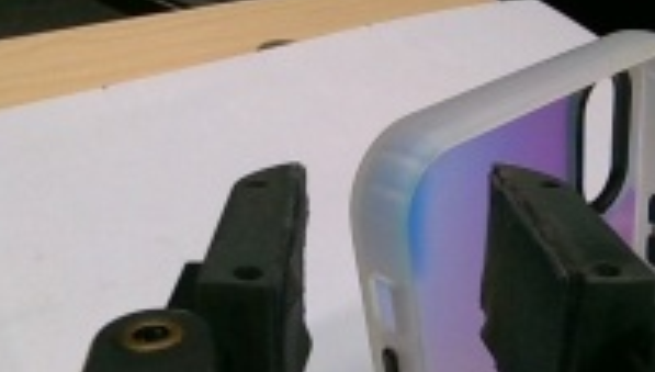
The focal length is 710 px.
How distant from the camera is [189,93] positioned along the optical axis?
429mm

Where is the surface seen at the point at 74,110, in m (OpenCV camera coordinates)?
(-0.139, -0.041, 0.398)

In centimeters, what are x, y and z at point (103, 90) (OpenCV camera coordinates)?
(-12.8, -5.4, 41.6)

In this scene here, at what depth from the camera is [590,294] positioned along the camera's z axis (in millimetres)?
75

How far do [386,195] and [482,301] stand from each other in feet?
0.117

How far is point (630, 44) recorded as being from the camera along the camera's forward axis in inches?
4.67

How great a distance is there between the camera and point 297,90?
1.483 feet

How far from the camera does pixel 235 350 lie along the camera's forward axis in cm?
7.9

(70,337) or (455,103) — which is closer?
(455,103)

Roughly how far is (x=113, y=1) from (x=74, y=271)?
0.758 metres

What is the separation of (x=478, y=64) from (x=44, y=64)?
0.296m

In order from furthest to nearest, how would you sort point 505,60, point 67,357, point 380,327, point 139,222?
point 505,60 > point 139,222 > point 67,357 > point 380,327

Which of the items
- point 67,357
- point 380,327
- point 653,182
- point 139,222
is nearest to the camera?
point 380,327

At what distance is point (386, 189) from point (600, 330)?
0.031m

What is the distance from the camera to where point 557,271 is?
0.078 meters

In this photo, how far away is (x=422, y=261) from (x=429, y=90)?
1.283ft

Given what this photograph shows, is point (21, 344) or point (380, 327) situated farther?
point (21, 344)

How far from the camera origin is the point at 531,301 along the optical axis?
0.085 m

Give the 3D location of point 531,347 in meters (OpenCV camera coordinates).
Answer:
(0.025, 0.020, 0.086)

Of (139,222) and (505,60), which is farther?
(505,60)

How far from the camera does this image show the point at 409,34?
531mm

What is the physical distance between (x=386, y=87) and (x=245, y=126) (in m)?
0.108

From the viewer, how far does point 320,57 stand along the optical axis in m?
0.485
